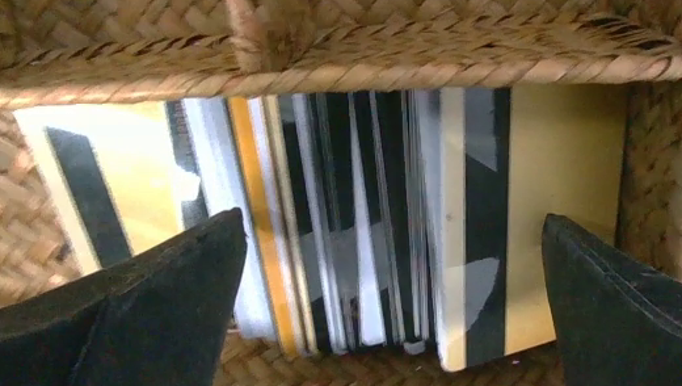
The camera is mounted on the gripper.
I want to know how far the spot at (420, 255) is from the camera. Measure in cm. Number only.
15
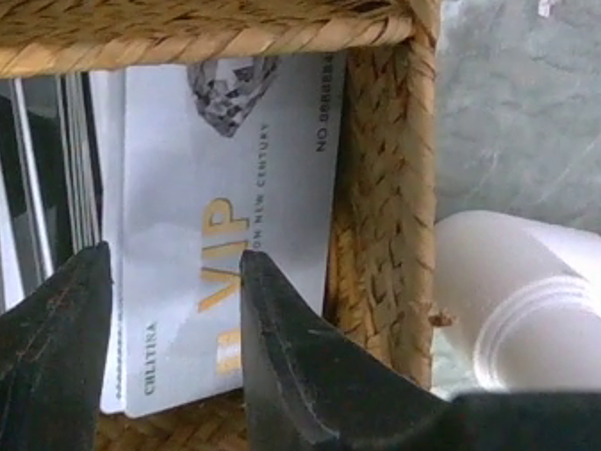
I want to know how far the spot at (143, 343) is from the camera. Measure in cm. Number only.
17
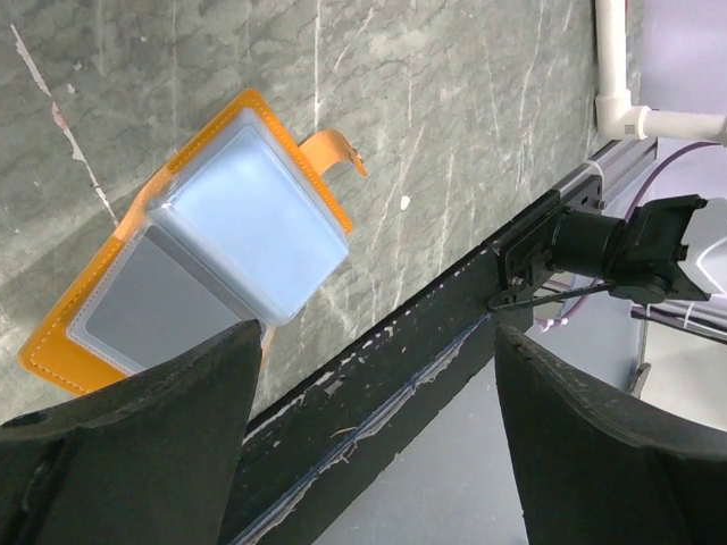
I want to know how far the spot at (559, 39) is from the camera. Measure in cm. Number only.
43
